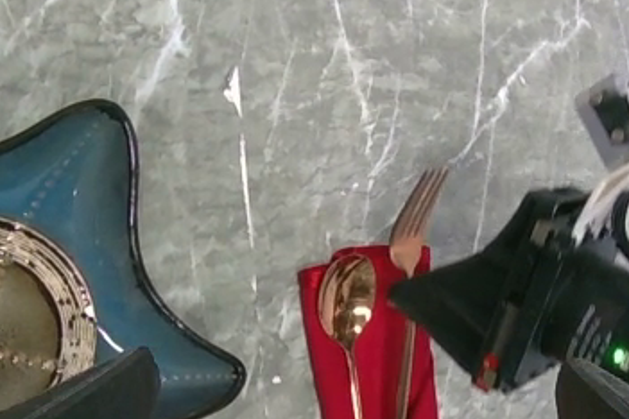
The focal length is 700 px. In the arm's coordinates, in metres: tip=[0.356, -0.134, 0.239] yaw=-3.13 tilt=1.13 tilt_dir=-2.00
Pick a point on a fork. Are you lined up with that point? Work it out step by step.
Fork: pixel (405, 246)
Going straight down, the gripper lands at: (43, 349)
Gap right in the picture ≈ 0.201 m
Gap up in the picture ≈ 0.065 m
Picture right, in the arm's axes = (cos(yaw), sin(yaw)) = (cos(-3.13), sin(-3.13)) = (-1.000, -0.012)
Picture up, in the arm's axes = (-sin(yaw), cos(yaw)) = (0.012, -1.000)
Move = gap right · picture right + gap up · picture up = 0.201 · (-1.000, -0.012) + 0.065 · (0.012, -1.000) = (-0.200, -0.067) m
New position = tip + move = (0.356, -0.134) + (-0.200, -0.067) = (0.156, -0.201) m
Length of the move = √((-0.200)² + (-0.067)²) = 0.211 m
Lined up (within 0.02 m)? 0.211 ≥ 0.02, so no
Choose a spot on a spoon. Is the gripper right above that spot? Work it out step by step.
Spoon: pixel (350, 280)
Going straight down, the gripper lands at: (43, 349)
Gap right in the picture ≈ 0.160 m
Gap up in the picture ≈ 0.041 m
Picture right, in the arm's axes = (cos(yaw), sin(yaw)) = (cos(-3.13), sin(-3.13)) = (-1.000, -0.012)
Picture up, in the arm's axes = (-sin(yaw), cos(yaw)) = (0.012, -1.000)
Move = gap right · picture right + gap up · picture up = 0.160 · (-1.000, -0.012) + 0.041 · (0.012, -1.000) = (-0.160, -0.043) m
New position = tip + move = (0.356, -0.134) + (-0.160, -0.043) = (0.196, -0.177) m
Length of the move = √((-0.160)² + (-0.043)²) = 0.166 m
Lined up (within 0.02 m)? 0.166 ≥ 0.02, so no
